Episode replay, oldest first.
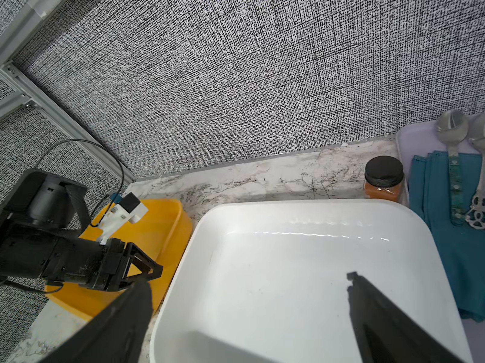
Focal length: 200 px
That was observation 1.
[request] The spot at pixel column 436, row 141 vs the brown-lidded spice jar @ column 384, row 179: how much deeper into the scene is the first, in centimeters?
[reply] 9.9
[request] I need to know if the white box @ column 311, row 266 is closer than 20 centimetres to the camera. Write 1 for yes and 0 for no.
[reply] 0
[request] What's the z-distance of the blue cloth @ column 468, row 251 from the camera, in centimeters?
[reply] 24.5
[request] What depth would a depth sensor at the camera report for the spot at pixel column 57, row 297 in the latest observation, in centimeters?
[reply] 49.9
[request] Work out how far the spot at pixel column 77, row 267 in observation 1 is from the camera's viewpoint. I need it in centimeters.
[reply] 27.9
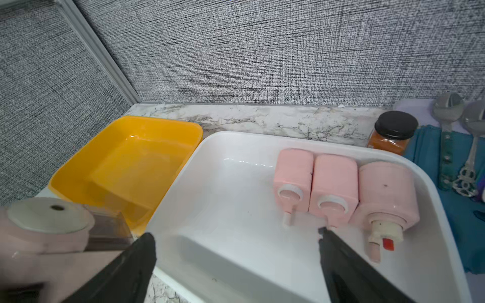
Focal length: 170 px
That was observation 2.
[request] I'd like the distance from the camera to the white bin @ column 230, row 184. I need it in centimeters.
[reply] 36.4
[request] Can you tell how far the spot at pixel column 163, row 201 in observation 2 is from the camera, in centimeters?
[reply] 28.5
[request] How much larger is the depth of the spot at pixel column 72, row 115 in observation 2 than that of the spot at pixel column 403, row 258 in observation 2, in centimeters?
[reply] 41.2
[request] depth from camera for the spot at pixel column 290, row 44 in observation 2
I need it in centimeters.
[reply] 42.5
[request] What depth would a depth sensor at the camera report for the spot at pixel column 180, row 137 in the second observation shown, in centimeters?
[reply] 47.0
